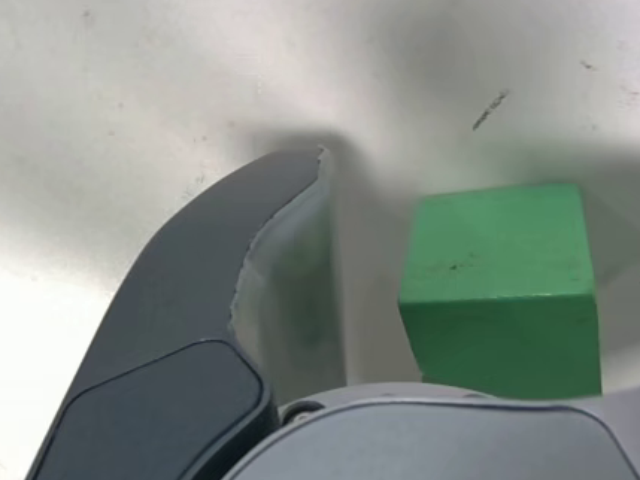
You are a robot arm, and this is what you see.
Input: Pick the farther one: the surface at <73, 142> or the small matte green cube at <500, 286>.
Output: The surface at <73, 142>.
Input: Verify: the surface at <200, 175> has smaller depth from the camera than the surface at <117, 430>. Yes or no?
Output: No.
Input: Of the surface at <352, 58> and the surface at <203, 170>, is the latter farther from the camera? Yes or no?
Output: Yes.
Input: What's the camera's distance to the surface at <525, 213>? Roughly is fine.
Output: 13 cm.
